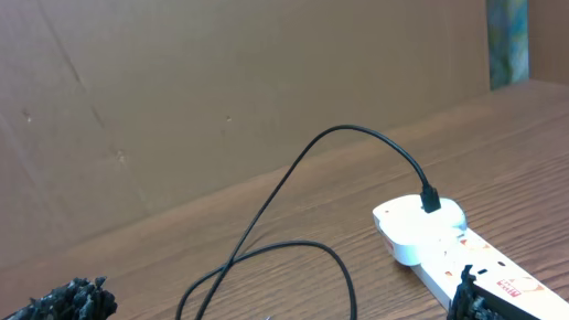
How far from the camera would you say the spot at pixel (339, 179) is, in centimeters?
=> 54.2
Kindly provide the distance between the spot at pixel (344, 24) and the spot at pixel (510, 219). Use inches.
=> 15.0
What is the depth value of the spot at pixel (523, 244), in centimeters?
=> 32.6
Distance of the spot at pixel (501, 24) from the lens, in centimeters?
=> 63.3
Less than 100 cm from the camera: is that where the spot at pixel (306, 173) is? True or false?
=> True
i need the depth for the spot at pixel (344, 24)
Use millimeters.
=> 586
